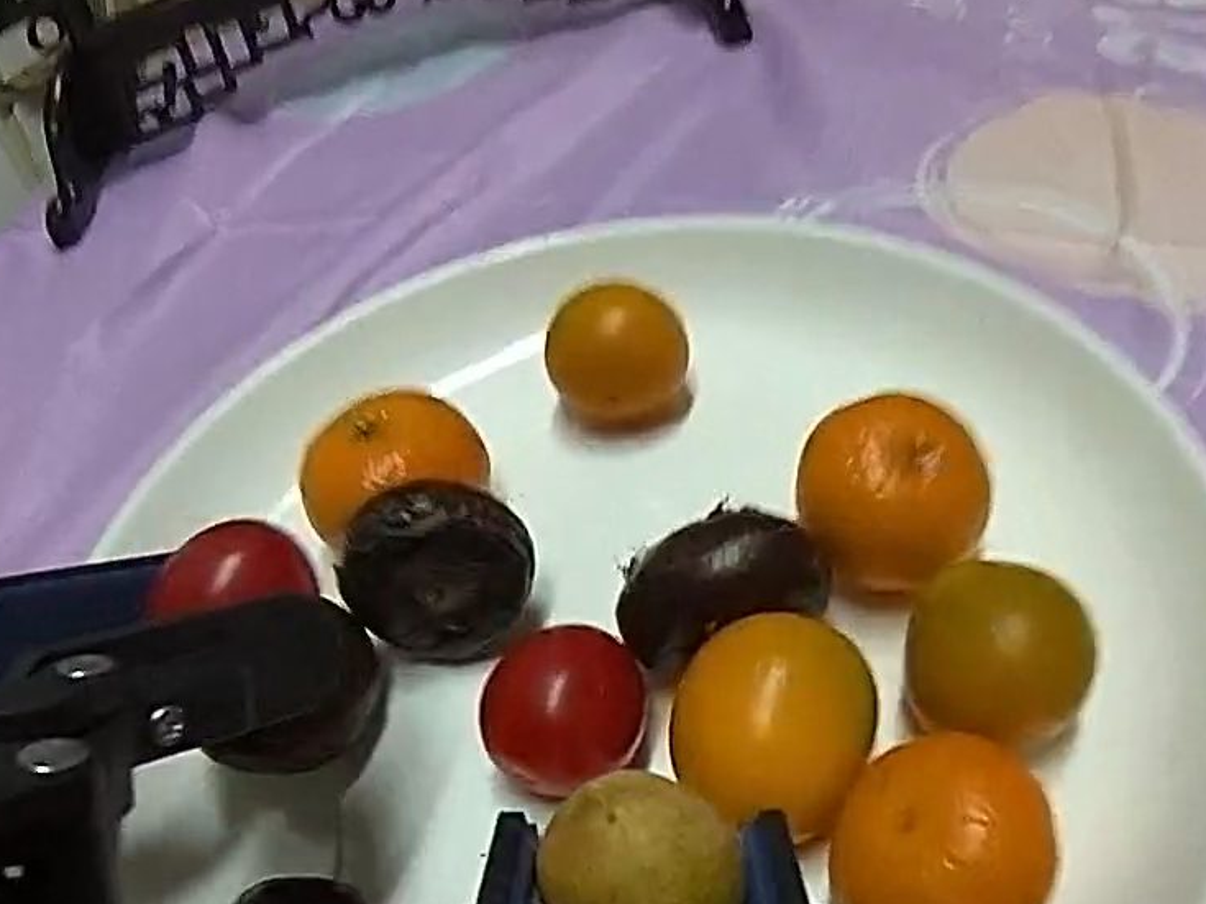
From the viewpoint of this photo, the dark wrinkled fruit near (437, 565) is twenty centimetres away.
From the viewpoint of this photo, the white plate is twenty-six centimetres away.
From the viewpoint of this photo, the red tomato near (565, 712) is eighteen centimetres away.
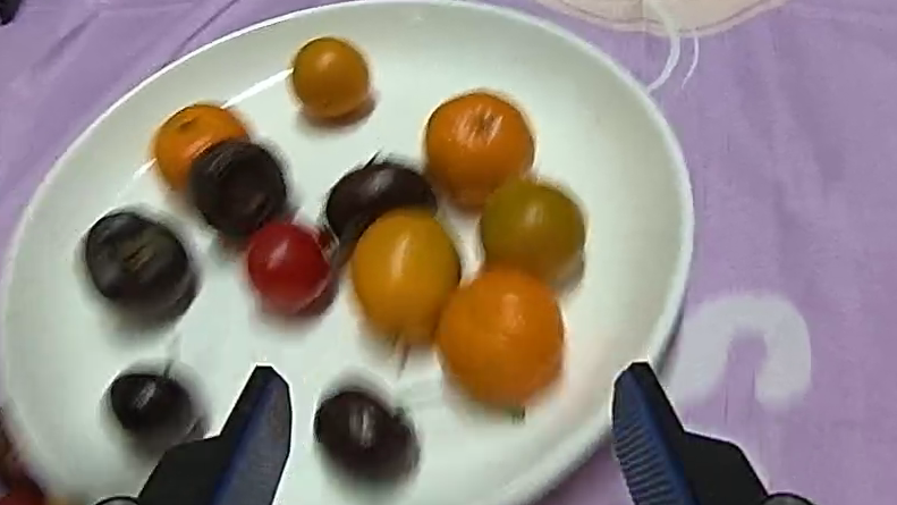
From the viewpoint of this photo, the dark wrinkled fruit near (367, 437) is eighteen centimetres away.
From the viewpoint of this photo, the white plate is twenty-six centimetres away.
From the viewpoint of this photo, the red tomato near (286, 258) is twenty-two centimetres away.
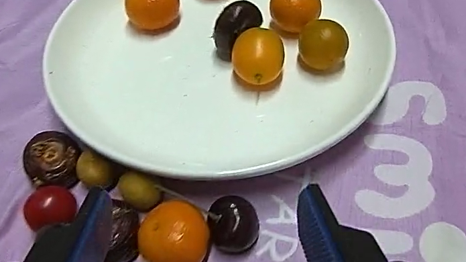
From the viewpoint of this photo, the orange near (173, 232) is nineteen centimetres away.
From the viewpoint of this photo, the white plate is twenty-nine centimetres away.
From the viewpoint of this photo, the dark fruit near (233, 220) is twenty centimetres away.
